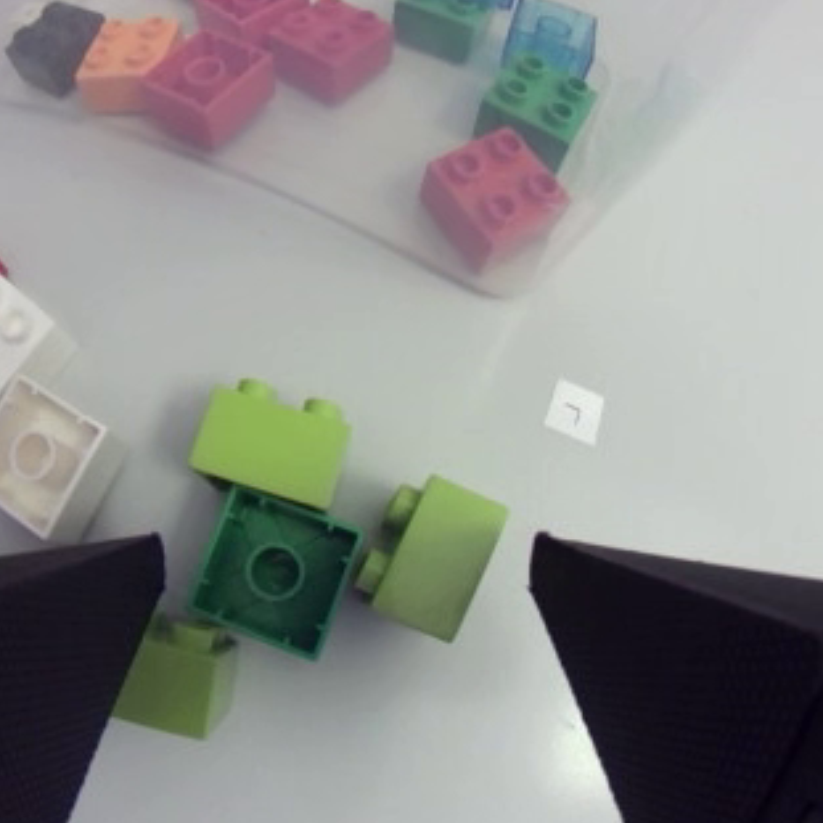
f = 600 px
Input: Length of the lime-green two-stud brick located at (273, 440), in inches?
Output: 1.2 inches
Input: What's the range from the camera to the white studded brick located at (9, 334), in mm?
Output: 143 millimetres
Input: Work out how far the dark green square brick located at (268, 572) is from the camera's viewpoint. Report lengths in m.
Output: 0.132 metres
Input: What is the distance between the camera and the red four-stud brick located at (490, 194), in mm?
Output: 127 millimetres
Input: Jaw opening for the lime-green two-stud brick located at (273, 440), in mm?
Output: 19 millimetres
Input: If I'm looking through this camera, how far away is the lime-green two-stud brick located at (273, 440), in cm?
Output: 12.7 centimetres
